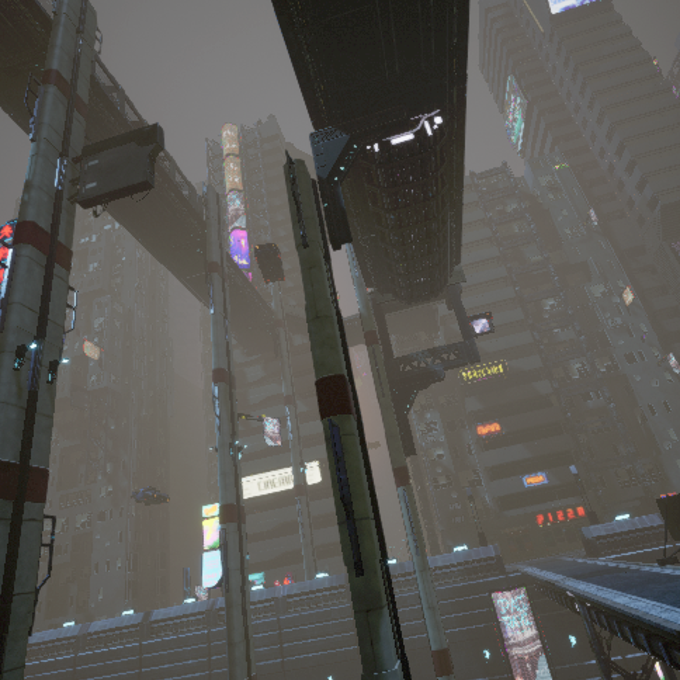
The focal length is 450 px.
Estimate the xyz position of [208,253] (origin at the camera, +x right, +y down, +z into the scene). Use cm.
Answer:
(-1016, -664, 3536)

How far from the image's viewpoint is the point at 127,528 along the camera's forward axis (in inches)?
2218

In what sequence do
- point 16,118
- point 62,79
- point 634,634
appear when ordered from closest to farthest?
point 634,634
point 62,79
point 16,118

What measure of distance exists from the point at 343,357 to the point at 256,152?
70.8m

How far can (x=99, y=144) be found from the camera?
2045 cm

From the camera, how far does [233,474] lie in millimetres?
28394

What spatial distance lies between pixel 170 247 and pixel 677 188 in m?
55.9

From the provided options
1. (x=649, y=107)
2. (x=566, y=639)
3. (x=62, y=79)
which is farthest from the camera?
(x=649, y=107)

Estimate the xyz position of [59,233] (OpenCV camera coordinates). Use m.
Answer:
(-11.26, -4.24, 18.52)

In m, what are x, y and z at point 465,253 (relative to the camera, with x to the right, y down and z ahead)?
(15.83, -10.77, 56.42)

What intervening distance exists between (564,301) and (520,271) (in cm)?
613

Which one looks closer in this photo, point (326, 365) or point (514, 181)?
point (326, 365)

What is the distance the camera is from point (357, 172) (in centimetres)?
1887

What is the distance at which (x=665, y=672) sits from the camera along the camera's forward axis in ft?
63.4

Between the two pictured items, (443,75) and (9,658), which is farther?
(443,75)

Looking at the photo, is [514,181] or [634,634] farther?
[514,181]

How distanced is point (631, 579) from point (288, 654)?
26.6 meters

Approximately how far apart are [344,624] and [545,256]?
148ft

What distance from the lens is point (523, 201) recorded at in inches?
2394

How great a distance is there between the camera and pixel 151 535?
6132 centimetres

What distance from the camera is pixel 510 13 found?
260 ft

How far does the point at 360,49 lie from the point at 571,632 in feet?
123

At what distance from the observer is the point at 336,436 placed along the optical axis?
10.9 metres
